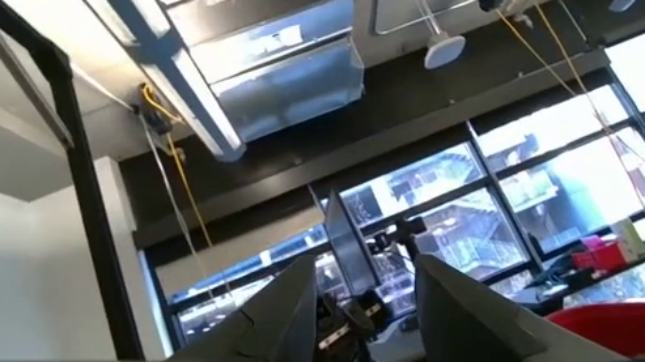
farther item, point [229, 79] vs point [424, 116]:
point [424, 116]
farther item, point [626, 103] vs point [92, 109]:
point [626, 103]
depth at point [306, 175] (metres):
3.94
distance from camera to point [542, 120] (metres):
4.17
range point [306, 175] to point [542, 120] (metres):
2.37
